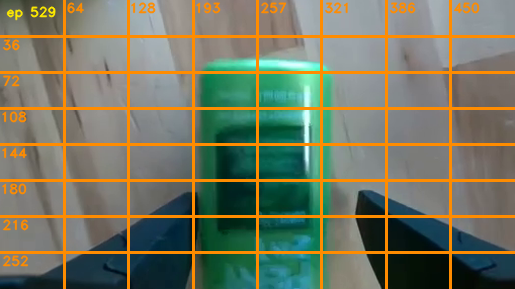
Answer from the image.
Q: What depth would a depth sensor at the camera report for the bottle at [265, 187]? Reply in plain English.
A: The bottle at [265, 187] appears at a camera distance of 3.4 in.
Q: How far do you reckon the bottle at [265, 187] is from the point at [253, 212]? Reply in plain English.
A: Measured point to point, the bottle at [265, 187] and the point at [253, 212] are 0.3 in apart.
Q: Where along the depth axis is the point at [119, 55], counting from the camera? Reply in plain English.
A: The estimated depth of the point at [119, 55] from the camera is 4.2 in.
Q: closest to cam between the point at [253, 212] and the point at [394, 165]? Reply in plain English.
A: Between the point at [253, 212] and the point at [394, 165], the one more in the foreground is the point at [253, 212].
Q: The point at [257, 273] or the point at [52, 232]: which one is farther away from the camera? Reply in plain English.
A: As for the point at [257, 273] and the point at [52, 232], the farther away is the point at [52, 232].
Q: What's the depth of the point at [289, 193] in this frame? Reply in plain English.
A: The camera sees the point at [289, 193] at a depth of 3.4 in.
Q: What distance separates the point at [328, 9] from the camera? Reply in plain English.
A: From where the picture was taken, the point at [328, 9] is about 4.3 in away.
